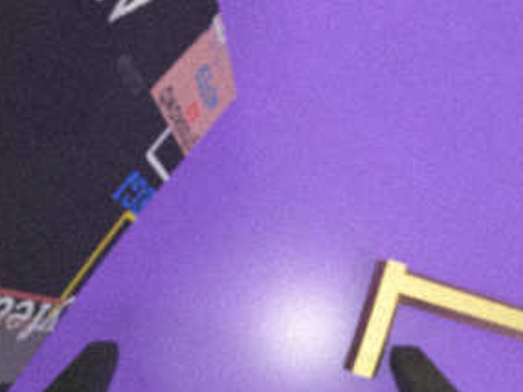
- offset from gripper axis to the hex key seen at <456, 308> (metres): 0.043 right, then 0.010 up
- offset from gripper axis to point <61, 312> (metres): 0.046 left, then 0.004 up
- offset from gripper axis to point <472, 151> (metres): 0.055 right, then 0.038 up
